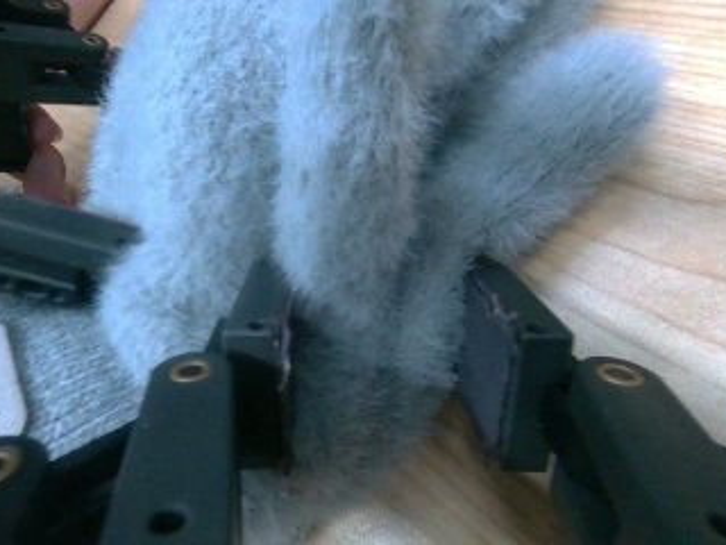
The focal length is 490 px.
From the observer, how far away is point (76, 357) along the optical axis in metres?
0.111

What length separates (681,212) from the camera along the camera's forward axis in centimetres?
10.8

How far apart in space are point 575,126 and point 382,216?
0.141 ft

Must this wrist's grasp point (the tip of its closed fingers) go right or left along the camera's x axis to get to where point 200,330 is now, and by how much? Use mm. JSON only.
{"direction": "left", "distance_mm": 36}

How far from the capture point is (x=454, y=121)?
0.317 ft

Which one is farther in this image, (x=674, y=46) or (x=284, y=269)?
(x=674, y=46)

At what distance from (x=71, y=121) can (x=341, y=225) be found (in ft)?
0.585

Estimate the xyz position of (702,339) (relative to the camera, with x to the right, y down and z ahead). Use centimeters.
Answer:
(6.4, 1.3, 9.8)

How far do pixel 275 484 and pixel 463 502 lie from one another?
0.041 metres

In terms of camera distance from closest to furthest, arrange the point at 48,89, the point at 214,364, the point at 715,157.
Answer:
the point at 214,364, the point at 715,157, the point at 48,89

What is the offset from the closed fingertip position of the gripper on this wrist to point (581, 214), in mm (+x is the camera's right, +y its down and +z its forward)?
(49, -20, 2)

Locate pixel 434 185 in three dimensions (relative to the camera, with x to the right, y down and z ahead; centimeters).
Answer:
(1.3, -1.6, 9.3)

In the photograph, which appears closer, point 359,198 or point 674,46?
point 359,198

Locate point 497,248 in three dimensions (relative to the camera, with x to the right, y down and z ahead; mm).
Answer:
(25, -4, 95)

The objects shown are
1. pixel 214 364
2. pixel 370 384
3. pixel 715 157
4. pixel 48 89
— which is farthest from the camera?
pixel 48 89

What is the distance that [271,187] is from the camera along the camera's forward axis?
0.104 meters

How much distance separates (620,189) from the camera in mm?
115

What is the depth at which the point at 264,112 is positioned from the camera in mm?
101

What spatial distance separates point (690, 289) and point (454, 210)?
0.168 feet

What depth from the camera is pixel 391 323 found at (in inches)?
3.41

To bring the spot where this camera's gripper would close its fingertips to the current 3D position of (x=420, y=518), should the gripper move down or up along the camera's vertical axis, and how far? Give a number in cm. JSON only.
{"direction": "down", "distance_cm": 4.4}

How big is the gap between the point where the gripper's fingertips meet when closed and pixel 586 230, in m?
0.052

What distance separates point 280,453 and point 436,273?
0.041m

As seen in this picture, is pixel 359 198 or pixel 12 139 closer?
pixel 359 198

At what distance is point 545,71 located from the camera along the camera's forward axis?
3.50 inches

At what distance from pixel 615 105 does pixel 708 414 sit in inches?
2.33

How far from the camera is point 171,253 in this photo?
106mm
